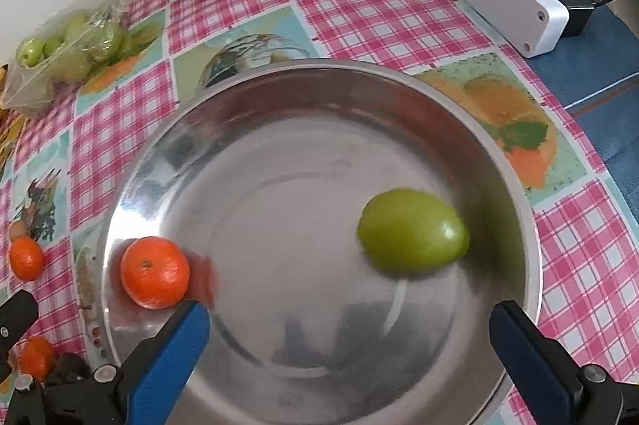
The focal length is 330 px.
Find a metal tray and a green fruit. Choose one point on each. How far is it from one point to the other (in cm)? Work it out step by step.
Metal tray: at (337, 379), depth ≈ 15.3 cm
Green fruit: at (410, 232), depth ≈ 14.2 cm
Offset in the image plane ≈ 8.3 cm
Depth offset = 15.3 − 14.2 = 1.1 cm
Straight-line distance = √(offset in the image plane² + depth offset²) = √(8.3² + 1.1²) = 8.4 cm
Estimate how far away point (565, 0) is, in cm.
18.9
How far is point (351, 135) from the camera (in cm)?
19.5
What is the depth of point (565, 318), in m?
0.147
